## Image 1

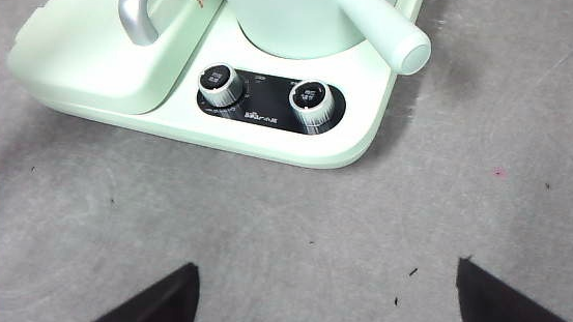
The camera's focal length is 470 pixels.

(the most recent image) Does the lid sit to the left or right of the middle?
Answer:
left
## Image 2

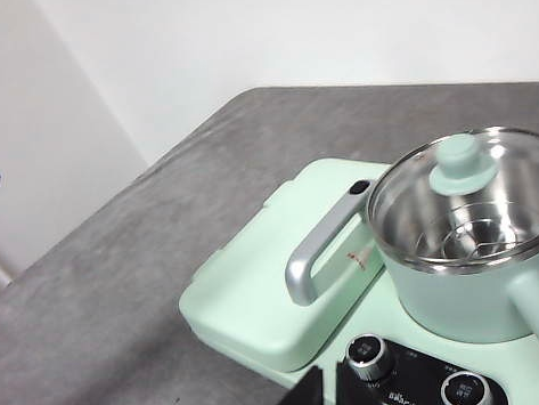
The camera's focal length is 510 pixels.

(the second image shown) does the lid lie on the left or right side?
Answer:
right
